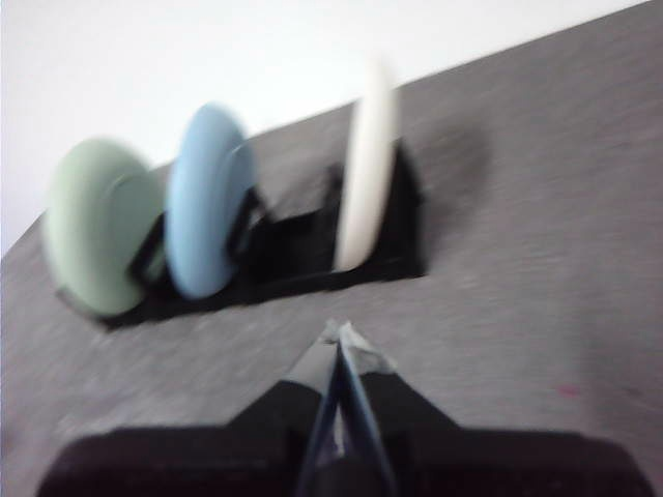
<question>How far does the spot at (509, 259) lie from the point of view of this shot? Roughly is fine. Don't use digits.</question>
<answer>forty centimetres</answer>
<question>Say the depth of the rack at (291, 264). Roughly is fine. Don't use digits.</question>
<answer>fifty-one centimetres</answer>
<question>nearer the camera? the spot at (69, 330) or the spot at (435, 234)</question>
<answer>the spot at (435, 234)</answer>
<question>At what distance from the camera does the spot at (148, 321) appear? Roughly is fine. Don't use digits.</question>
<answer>fifty-five centimetres</answer>
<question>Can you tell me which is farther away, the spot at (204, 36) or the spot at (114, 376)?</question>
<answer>the spot at (204, 36)</answer>
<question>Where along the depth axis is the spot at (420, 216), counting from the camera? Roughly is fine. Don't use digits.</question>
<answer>forty-eight centimetres</answer>
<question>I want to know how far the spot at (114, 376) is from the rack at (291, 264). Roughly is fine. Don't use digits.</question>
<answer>twenty-two centimetres</answer>
